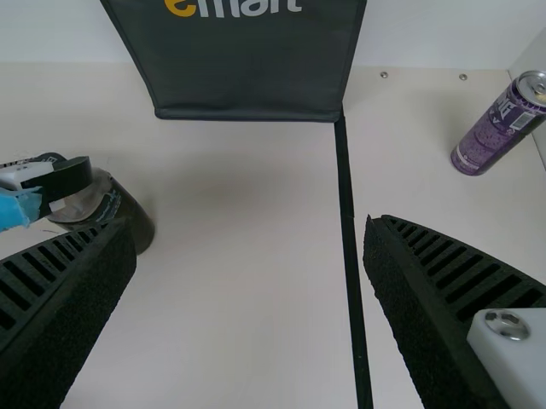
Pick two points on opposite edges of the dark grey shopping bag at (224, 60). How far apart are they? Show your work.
True size ≈ 28.7 cm
Endpoints: (134, 60), (351, 60)
Size in pixels = 351 − 134 = 217 px
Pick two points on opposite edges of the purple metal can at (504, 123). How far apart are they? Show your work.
True size ≈ 5.3 cm
Endpoints: (489, 109), (521, 139)
Size in pixels = √((521 − 489)² + (139 − 109)²) = 44 px
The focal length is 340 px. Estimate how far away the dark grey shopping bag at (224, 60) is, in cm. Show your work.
Distance = focal length × true size ÷ size in pixels = 340 × 28.7 ÷ 217 = 45.0 cm
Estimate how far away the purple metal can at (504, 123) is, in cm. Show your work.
Distance = focal length × true size ÷ size in pixels = 340 × 5.3 ÷ 44 = 41.0 cm
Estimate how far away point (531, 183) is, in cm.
49.7
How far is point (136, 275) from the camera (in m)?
0.427
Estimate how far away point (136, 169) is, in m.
0.494
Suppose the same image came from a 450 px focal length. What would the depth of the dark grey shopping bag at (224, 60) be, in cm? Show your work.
Distance = focal length × true size ÷ size in pixels = 450 × 28.7 ÷ 217 = 59.5 cm
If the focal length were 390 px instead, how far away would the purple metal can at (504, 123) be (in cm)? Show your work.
Distance = focal length × true size ÷ size in pixels = 390 × 5.3 ÷ 44 = 47.0 cm
